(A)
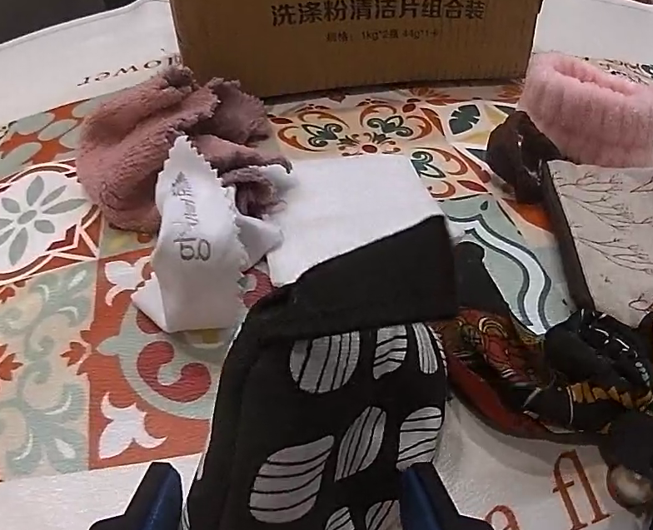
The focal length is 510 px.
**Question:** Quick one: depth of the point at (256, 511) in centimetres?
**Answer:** 8

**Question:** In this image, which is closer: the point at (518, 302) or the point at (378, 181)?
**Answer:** point at (518, 302)

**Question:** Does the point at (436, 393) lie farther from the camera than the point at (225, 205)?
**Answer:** Nope.

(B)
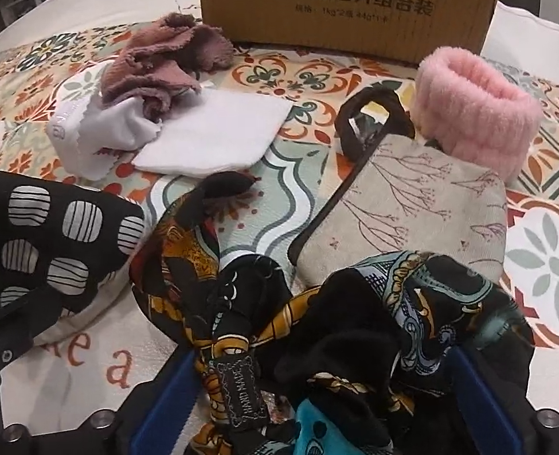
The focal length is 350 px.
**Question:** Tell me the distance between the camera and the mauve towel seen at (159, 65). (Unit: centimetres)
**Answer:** 23

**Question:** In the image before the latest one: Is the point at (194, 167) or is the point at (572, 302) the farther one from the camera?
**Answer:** point at (572, 302)

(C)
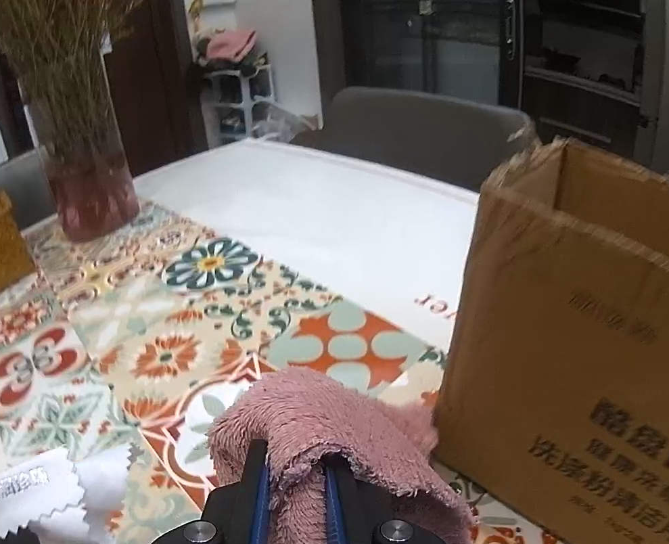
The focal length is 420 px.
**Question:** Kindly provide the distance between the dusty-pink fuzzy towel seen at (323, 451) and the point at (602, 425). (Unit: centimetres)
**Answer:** 11

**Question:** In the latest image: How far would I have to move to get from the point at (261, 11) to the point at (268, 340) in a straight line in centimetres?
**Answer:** 192

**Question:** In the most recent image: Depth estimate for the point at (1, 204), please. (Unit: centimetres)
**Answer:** 41

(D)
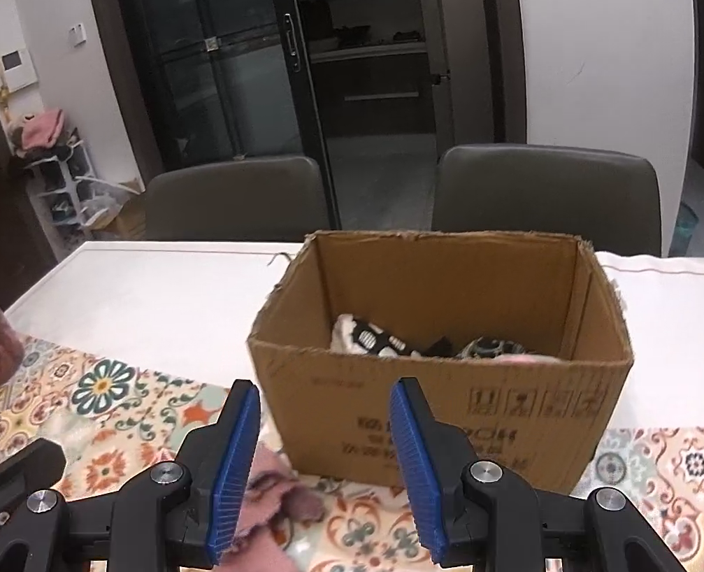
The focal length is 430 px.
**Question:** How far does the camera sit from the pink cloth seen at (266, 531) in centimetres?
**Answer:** 28

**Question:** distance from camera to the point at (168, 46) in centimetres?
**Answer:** 144

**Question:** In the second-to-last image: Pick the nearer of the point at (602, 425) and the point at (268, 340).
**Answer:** point at (602, 425)

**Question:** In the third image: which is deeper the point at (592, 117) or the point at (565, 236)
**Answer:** point at (592, 117)

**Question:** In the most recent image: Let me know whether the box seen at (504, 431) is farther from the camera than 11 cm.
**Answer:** Yep.

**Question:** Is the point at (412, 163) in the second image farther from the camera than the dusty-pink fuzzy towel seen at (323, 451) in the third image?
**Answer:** Yep.

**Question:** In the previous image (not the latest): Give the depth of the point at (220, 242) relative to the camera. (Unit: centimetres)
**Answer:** 44

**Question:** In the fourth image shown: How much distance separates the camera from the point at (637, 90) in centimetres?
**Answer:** 101

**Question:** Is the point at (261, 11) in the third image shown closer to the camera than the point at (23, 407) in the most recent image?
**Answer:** Nope.

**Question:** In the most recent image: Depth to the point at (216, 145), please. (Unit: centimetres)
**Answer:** 168

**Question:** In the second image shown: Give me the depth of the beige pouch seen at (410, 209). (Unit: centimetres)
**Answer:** 16

